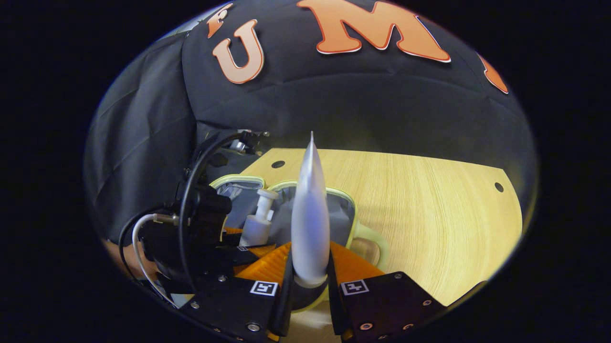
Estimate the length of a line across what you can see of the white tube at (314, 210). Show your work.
Actual size: about 2.4 cm
Opposite edges: (292, 210), (328, 210)
Size in the image = 328 - 292 = 36 px
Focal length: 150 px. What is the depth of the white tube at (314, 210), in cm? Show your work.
Depth = focal length * actual size / size in the image = 150 * 2.4 / 36 = 10.0 cm
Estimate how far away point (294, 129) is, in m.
0.53
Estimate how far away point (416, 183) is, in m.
0.34
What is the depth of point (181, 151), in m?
0.50
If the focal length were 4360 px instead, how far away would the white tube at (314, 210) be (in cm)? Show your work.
Depth = focal length * actual size / size in the image = 4360 * 2.4 / 36 = 290.7 cm
